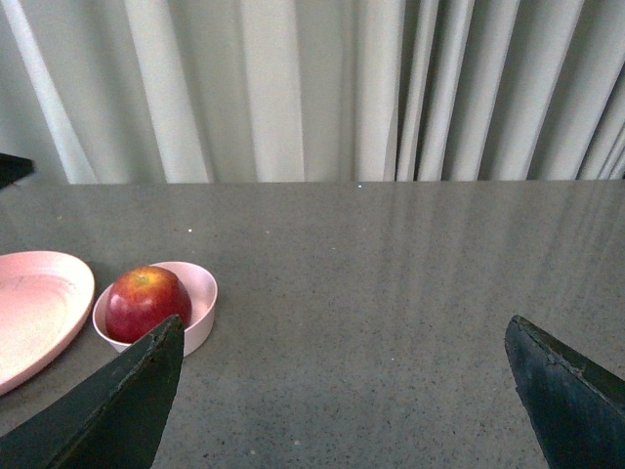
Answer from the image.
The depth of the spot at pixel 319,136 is 66.8 centimetres.
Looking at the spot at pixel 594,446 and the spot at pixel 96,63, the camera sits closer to the spot at pixel 594,446.
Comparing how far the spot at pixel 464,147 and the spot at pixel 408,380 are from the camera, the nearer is the spot at pixel 408,380.
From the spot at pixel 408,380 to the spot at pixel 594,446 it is 30.1 centimetres.
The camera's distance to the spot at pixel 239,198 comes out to 66.5 centimetres.
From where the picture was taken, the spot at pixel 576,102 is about 62.7 centimetres away.
